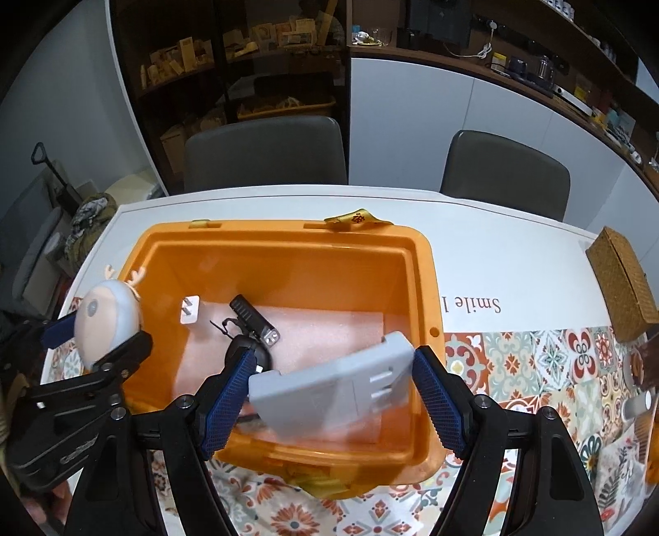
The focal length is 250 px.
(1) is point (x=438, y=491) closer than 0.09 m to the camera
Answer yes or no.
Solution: no
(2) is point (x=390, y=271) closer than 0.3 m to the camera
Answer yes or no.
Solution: yes
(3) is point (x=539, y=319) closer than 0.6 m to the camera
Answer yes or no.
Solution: yes
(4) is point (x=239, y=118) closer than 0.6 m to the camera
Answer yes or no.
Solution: no
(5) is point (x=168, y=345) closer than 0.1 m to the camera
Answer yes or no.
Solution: no
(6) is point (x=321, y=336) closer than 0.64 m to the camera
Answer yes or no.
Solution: yes
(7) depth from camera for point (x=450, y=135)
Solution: Somewhere near 0.695 m.
